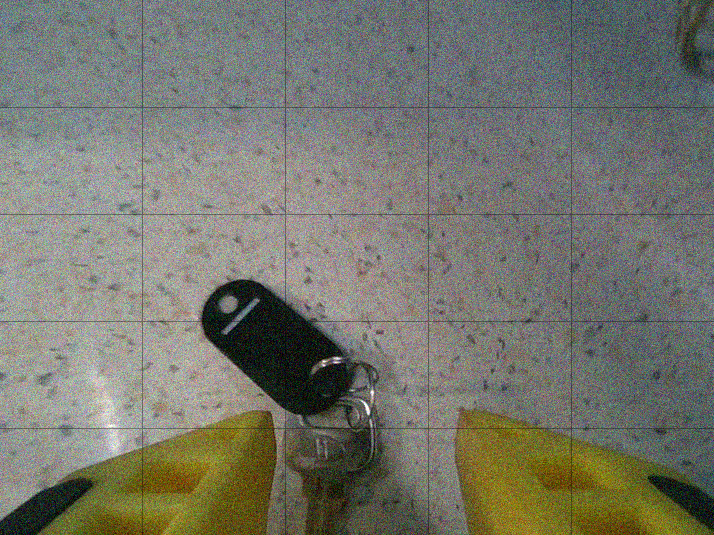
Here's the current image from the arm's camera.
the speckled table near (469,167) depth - 15.3 cm
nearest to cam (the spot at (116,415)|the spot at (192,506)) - The spot at (192,506)
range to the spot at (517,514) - 6.0 cm
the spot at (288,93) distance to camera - 16.6 cm
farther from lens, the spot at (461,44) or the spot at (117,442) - The spot at (461,44)
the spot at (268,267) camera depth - 13.6 cm
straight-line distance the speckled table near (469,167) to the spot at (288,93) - 7.4 cm
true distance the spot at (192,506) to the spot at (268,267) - 8.5 cm
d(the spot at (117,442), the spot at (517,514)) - 10.3 cm
